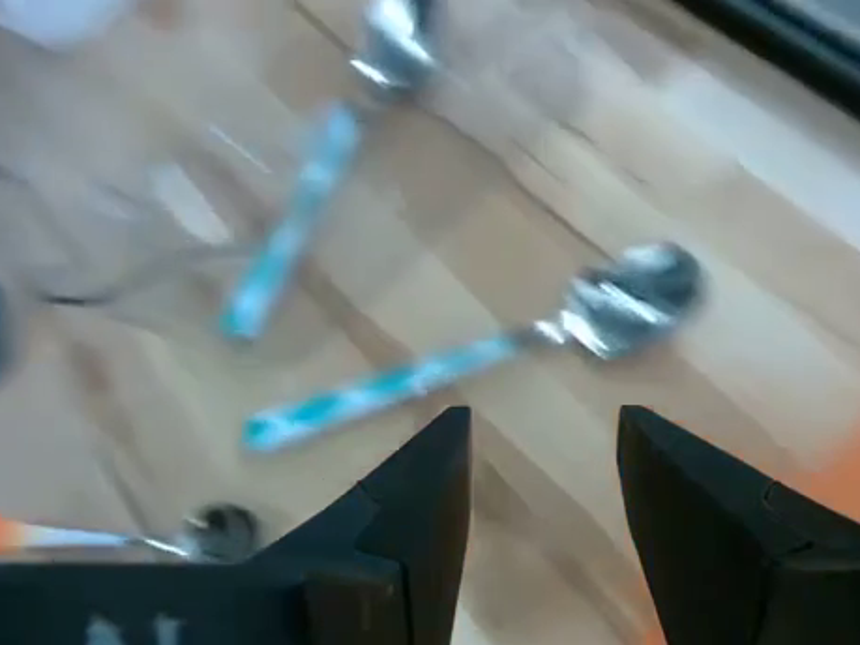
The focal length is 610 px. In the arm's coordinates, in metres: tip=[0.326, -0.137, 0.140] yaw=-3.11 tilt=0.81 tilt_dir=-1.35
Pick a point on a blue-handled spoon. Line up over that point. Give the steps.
Blue-handled spoon: pixel (465, 366)
Spot straight below the gripper: (599, 533)
Error right in the picture ~ -0.052 m
Error up in the picture ~ 0.069 m
Picture right, in the arm's axes = (cos(yaw), sin(yaw)) = (cos(-3.11), sin(-3.11)) = (-1.000, -0.032)
Picture up, in the arm's axes = (-sin(yaw), cos(yaw)) = (0.032, -1.000)
Move = error right * picture right + error up * picture up = -0.052 * (-1.000, -0.032) + 0.069 * (0.032, -1.000) = (0.054, -0.067) m
Goal = tip + move = (0.326, -0.137) + (0.054, -0.067) = (0.380, -0.204) m
Length of the move = sqrt(0.054**2 + (-0.067)**2) = 0.086 m
Lined up before moving (within 0.02 m)? 0.086 >= 0.02, so no
